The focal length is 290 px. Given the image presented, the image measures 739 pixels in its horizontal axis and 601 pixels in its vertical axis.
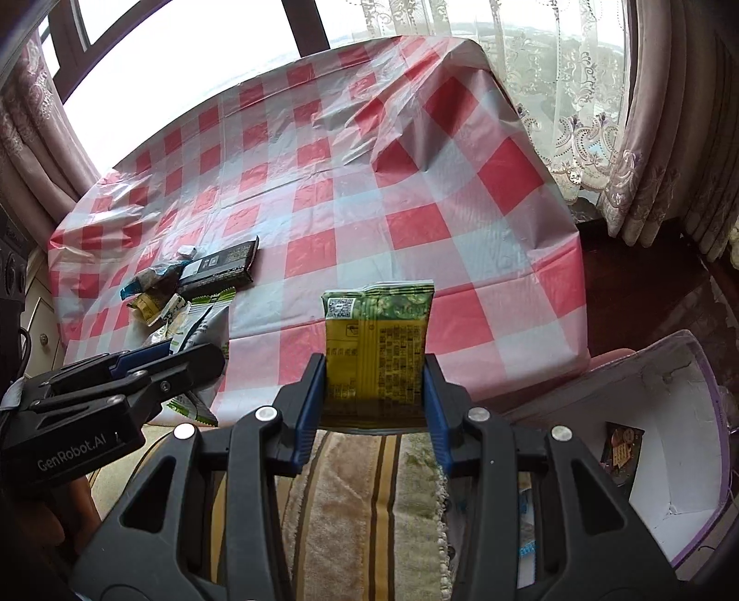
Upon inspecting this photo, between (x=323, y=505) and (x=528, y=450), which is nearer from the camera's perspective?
(x=528, y=450)

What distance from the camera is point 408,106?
0.292 meters

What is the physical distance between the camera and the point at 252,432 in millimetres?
68

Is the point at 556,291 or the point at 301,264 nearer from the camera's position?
the point at 556,291

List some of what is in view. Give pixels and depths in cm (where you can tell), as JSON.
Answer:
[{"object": "yellow-green snack packet", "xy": [377, 342], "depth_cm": 11.3}, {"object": "dark snack pack", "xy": [621, 451]}, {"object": "striped cushion", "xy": [370, 509], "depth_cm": 11.5}]

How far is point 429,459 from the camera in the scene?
156 millimetres

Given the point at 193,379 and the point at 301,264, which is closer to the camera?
the point at 193,379

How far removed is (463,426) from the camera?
0.243 ft

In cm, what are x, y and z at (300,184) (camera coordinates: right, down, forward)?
(-10.4, -14.6, 37.7)

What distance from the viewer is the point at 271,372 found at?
215 mm

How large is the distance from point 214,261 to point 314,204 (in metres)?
0.142

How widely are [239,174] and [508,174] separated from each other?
433mm

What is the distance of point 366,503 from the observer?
117 mm

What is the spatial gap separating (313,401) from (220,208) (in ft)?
1.394

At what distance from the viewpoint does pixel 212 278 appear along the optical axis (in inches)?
11.08

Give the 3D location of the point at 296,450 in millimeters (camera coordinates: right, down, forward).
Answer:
(-22, 45, 68)

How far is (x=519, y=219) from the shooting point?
0.751 ft

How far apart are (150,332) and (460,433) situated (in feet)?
1.233
